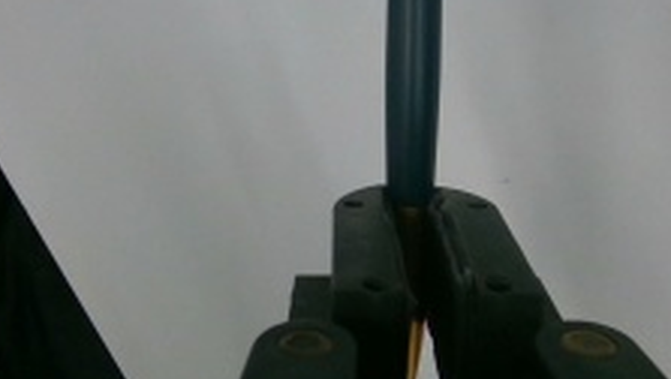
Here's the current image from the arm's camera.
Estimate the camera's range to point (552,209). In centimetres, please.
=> Roughly 18.1 centimetres.
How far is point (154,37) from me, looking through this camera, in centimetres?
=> Roughly 18.3 centimetres.
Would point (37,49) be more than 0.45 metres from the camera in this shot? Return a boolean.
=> False
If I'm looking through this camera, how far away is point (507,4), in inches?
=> Roughly 6.6 inches.
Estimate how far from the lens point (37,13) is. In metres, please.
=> Roughly 0.185 metres.
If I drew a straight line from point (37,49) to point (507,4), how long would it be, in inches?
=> Roughly 5.1 inches.
